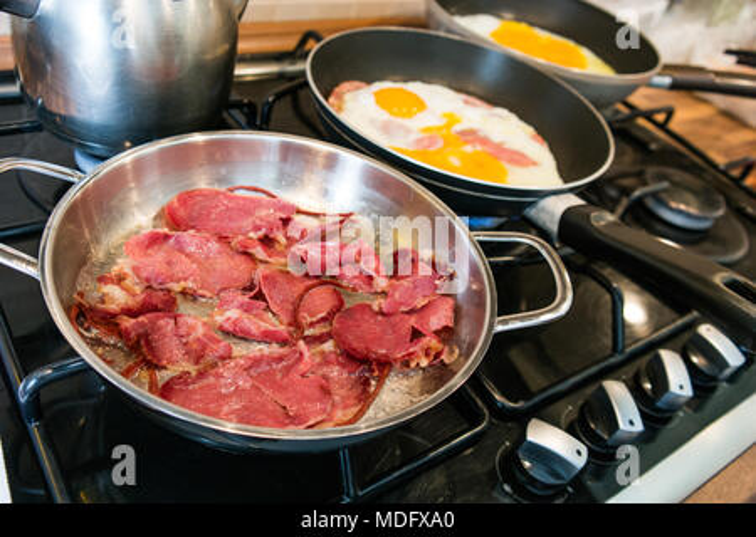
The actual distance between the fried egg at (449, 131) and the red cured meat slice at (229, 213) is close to 22.6cm.
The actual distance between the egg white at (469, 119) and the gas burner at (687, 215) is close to 20.2cm.
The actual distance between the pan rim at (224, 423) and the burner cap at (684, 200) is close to 45.8cm.
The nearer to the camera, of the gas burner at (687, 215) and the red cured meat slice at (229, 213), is the red cured meat slice.
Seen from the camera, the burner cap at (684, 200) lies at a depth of 68.3cm.
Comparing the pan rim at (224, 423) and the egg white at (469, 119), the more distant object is the egg white.
